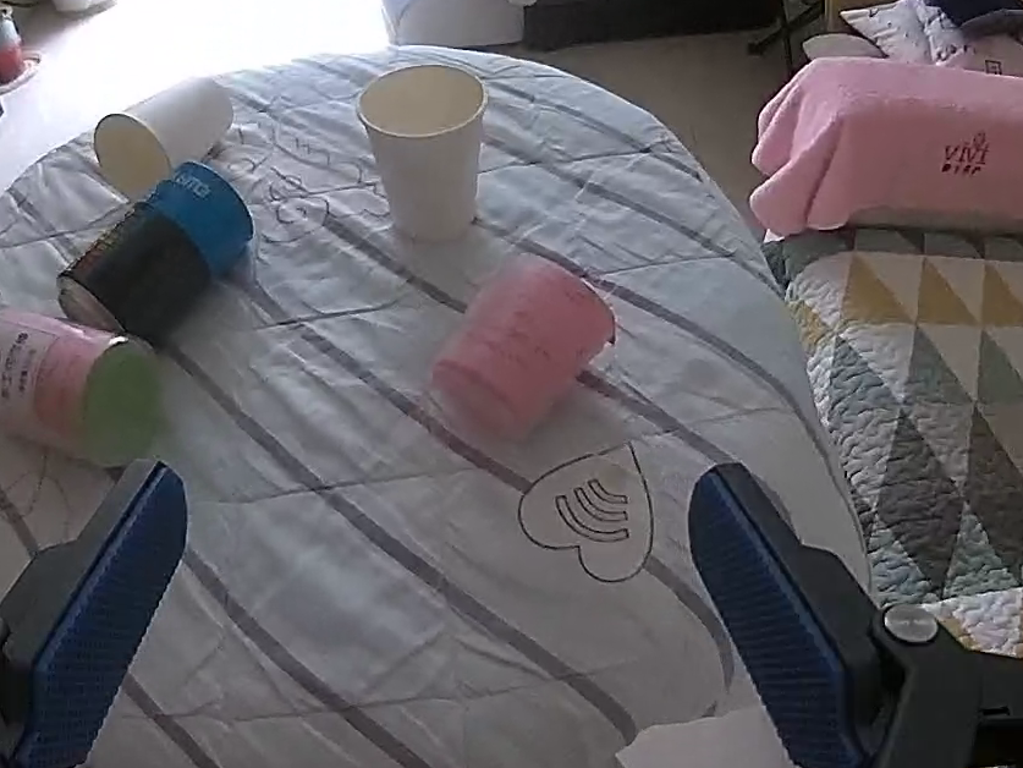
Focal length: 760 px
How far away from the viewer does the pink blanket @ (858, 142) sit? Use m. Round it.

The camera is 0.80m from the pink blanket @ (858, 142).

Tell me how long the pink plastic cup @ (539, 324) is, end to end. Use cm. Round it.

9cm.

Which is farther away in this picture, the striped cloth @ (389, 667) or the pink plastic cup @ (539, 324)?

The more distant is the pink plastic cup.

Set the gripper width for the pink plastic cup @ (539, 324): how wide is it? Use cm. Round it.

About 6cm.

